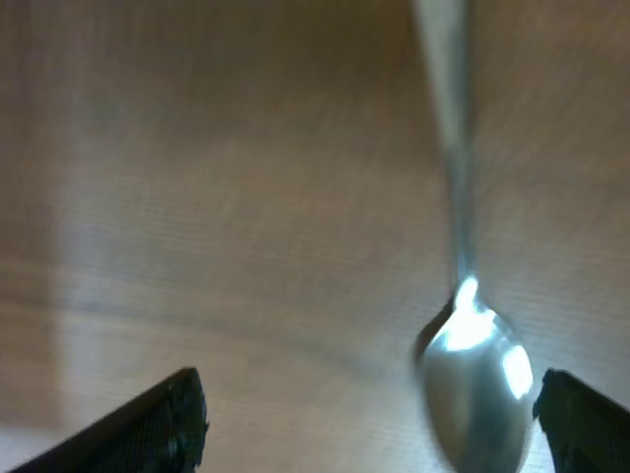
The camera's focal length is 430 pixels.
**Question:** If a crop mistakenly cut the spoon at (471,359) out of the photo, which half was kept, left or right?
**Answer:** Left

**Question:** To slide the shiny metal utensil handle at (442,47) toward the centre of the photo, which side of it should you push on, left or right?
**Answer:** Right

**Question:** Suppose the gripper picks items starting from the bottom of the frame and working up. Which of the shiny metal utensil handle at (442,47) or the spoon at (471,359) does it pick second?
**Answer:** The shiny metal utensil handle

